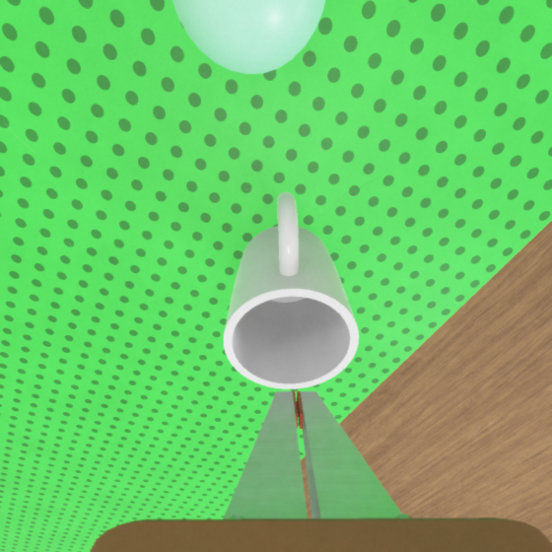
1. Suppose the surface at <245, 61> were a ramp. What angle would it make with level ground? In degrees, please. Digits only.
62
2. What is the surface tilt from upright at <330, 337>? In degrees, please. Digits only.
1
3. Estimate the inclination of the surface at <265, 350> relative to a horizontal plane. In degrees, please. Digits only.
89
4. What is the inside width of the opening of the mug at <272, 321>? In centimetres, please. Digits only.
6.4
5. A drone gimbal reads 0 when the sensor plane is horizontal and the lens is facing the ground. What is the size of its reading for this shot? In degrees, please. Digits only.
32
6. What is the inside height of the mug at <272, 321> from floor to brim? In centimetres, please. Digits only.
7.9
